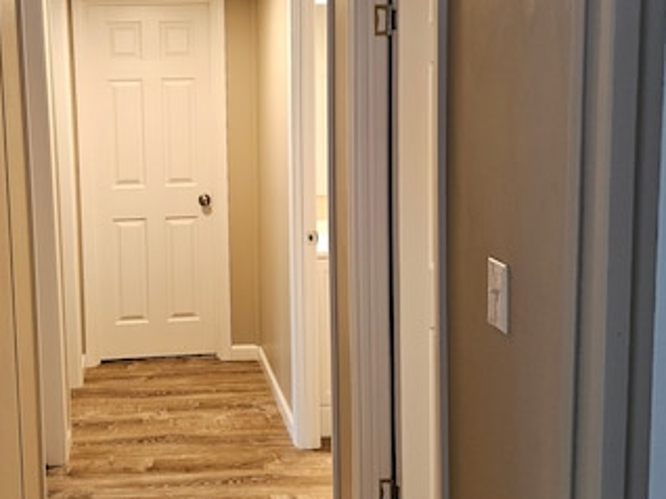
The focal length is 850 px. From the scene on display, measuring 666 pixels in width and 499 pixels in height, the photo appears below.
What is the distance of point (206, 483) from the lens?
3.46 meters

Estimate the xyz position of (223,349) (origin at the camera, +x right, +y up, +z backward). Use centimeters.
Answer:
(-66, -59, -502)

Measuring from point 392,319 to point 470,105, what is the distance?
1.06 meters

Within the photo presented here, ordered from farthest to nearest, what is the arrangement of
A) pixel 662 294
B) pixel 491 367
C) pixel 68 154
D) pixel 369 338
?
1. pixel 68 154
2. pixel 369 338
3. pixel 491 367
4. pixel 662 294

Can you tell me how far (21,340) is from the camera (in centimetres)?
254

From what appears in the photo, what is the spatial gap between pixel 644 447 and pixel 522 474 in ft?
1.19

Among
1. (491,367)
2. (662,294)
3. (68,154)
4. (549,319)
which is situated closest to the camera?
(662,294)

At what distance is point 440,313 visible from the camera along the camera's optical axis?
195 centimetres

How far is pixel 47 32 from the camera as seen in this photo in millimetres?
3413

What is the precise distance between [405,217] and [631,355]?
56.3 inches

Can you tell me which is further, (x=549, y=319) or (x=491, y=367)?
(x=491, y=367)

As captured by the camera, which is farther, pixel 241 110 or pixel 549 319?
pixel 241 110

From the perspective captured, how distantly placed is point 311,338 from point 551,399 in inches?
93.9

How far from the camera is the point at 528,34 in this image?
141 cm

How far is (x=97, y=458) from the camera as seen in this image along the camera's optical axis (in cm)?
366

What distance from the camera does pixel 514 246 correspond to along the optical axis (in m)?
1.53

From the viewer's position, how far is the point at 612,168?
1151 millimetres

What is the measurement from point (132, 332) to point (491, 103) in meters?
3.72

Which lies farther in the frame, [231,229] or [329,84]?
[231,229]

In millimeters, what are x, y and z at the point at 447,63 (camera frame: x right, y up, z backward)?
(234, 390, -1812)

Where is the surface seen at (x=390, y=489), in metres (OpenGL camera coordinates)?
(0.17, -0.74, -2.73)

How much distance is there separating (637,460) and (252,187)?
382 centimetres

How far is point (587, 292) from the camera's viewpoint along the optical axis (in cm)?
123
